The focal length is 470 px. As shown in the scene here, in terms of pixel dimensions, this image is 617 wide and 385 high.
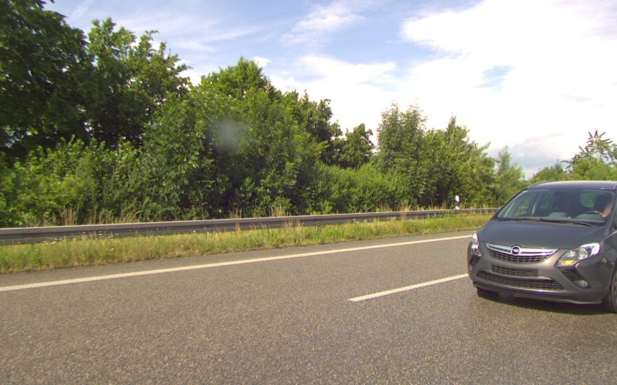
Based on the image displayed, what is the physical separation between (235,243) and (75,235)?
3758 mm

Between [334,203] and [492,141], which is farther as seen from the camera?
[492,141]

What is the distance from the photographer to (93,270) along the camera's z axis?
8.54 m

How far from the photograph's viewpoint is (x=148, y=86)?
19291 mm

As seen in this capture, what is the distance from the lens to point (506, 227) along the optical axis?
6538mm

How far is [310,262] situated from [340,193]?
32.4ft

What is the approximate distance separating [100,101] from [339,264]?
1331 cm

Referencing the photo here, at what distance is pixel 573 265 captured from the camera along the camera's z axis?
5.80 m

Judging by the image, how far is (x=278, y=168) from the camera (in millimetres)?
18786

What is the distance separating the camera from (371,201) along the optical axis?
20121 millimetres

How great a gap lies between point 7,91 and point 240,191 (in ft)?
27.3

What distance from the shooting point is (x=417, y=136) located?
2331 cm

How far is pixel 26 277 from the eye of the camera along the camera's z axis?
7695 millimetres

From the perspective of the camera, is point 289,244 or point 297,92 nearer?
point 289,244

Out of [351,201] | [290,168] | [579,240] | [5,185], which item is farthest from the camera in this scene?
[351,201]

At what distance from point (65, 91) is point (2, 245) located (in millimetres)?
8972

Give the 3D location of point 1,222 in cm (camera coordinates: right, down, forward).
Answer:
(-698, 65, 1038)

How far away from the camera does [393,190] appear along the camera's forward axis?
2147 centimetres

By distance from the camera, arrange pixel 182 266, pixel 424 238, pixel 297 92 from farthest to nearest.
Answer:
1. pixel 297 92
2. pixel 424 238
3. pixel 182 266

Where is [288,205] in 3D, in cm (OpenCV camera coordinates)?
(-69, 45, 1653)

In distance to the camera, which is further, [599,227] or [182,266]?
[182,266]

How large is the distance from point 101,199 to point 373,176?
11380mm

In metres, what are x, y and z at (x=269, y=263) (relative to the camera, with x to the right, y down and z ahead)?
(-0.77, 1.36, 9.38)
